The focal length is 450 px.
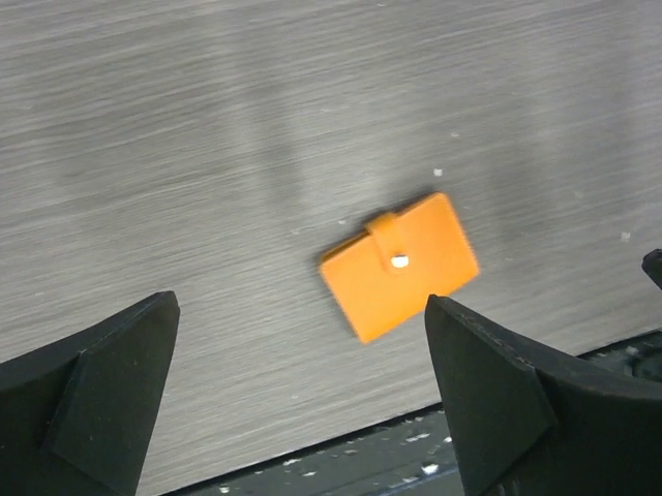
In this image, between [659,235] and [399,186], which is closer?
[399,186]

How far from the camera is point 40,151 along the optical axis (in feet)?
0.87

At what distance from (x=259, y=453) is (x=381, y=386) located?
0.11 metres

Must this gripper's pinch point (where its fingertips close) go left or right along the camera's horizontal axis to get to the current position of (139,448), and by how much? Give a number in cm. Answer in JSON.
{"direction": "left", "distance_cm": 4.0}

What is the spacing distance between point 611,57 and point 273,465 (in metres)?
0.41

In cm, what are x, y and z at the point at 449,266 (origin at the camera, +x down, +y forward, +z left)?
(1.3, 33.2, -8.6)

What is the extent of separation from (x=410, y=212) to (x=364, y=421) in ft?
0.58

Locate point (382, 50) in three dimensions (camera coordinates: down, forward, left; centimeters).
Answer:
(-13.4, 30.4, -3.4)

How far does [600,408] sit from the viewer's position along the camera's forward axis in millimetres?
64

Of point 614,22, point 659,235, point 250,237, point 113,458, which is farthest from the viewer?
point 659,235

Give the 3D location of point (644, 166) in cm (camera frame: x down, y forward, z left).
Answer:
(-6.7, 37.9, -25.8)

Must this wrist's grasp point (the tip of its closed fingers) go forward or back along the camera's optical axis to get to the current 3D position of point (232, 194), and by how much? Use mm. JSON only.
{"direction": "forward", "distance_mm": 151}

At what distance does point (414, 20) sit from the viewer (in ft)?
1.00

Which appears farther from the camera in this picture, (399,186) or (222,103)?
(399,186)

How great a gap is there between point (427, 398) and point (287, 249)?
17.7 centimetres

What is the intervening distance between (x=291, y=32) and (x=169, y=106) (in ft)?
0.30

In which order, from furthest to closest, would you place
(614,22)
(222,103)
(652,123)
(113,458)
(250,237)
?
(652,123), (614,22), (250,237), (222,103), (113,458)

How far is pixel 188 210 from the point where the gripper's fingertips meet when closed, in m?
0.17

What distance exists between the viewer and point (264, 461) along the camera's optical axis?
0.35 meters

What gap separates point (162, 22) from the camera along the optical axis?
0.27m

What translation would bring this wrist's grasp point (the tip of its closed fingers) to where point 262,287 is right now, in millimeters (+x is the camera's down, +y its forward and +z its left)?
(10, 170, 39)

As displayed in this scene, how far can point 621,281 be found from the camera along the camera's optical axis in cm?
39.9

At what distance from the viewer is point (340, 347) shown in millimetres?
345

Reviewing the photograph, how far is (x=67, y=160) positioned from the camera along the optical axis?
269 millimetres

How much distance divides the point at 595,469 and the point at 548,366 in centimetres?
2.4

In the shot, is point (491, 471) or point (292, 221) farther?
point (292, 221)

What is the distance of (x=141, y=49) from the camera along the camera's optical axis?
0.875ft
